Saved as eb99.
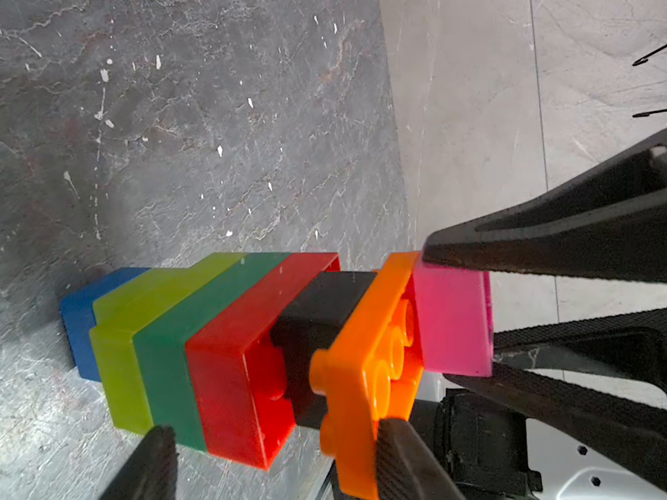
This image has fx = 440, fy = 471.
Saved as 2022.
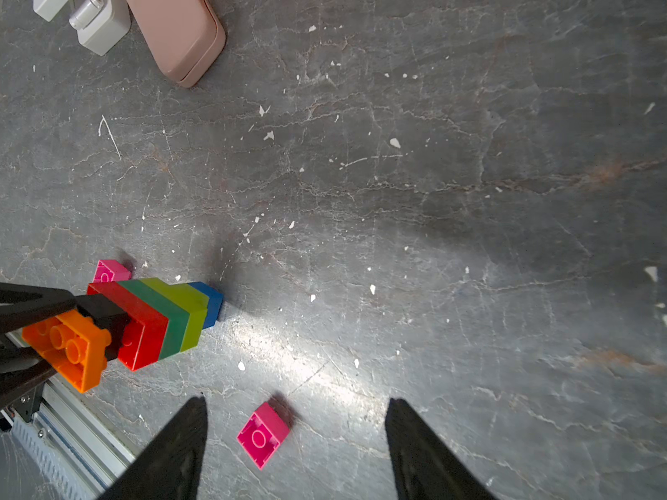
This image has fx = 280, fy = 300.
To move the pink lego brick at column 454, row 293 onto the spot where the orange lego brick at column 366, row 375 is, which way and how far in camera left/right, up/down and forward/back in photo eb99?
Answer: left by 3.2 cm, down by 1.0 cm, back by 3.2 cm
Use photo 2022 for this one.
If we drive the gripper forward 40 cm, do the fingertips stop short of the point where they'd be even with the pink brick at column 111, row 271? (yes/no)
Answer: no
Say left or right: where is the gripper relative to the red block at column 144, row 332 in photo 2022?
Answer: right
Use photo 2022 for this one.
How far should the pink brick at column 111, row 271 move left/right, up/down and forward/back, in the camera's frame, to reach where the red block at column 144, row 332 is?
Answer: right by 10.8 cm, down by 2.7 cm, back by 12.9 cm
